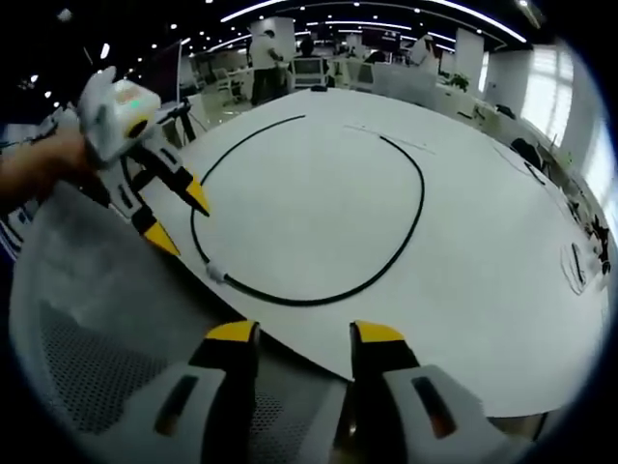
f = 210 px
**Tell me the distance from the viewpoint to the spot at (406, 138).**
0.515 meters.

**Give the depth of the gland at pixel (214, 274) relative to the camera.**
0.250 meters.

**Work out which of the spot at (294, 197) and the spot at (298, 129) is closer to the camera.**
The spot at (294, 197).

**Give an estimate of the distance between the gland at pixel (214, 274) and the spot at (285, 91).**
4.142 meters.

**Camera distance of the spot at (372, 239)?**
0.290 meters.

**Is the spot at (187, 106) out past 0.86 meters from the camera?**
No.

